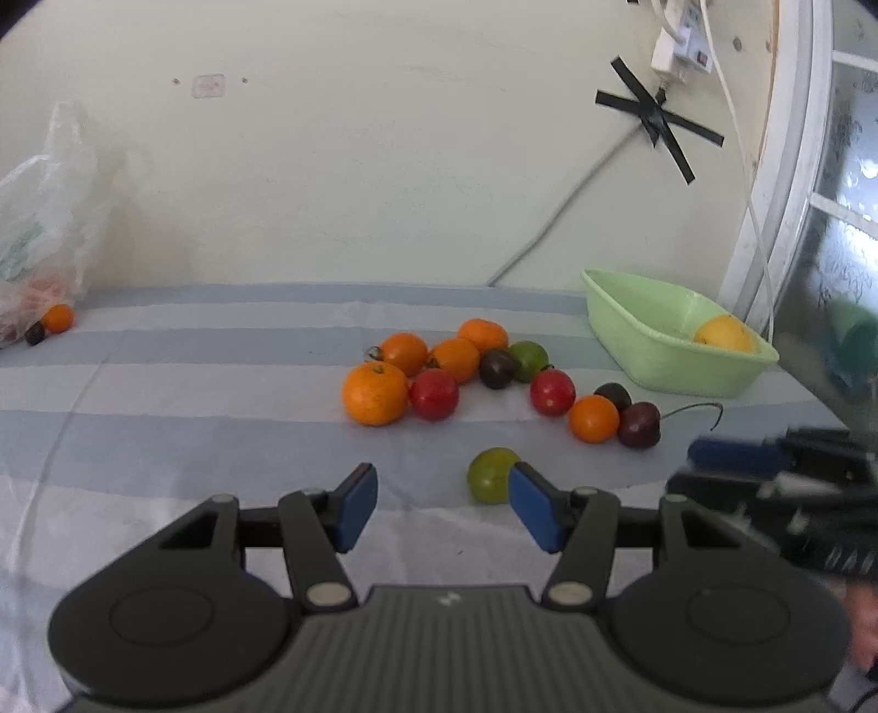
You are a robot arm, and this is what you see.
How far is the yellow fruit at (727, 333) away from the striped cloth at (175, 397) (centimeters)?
41.6
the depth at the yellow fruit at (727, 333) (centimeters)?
28.8
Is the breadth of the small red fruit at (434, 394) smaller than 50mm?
Yes.
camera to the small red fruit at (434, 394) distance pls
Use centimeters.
22.2
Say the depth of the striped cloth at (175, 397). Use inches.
8.4
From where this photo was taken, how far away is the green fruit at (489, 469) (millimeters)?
181
